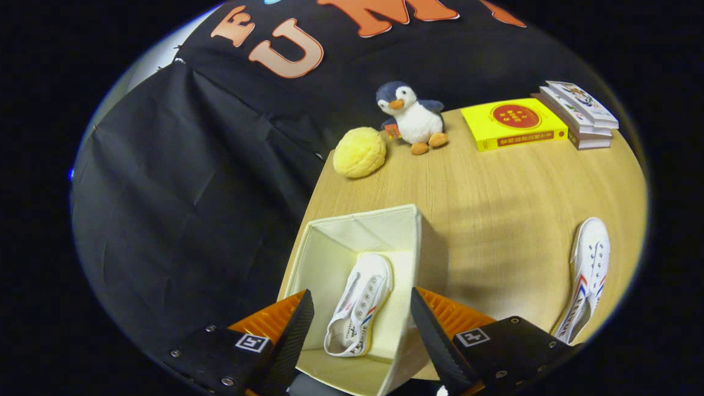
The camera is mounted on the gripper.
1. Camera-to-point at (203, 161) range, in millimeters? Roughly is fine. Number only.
716
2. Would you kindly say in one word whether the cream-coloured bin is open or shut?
Open
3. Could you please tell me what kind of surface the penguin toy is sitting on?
It is sitting on a light wood-coloured tabletop.
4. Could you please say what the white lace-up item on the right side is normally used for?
It is a shoe, normally worn on the foot for walking.
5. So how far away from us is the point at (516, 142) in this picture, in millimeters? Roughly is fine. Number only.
317
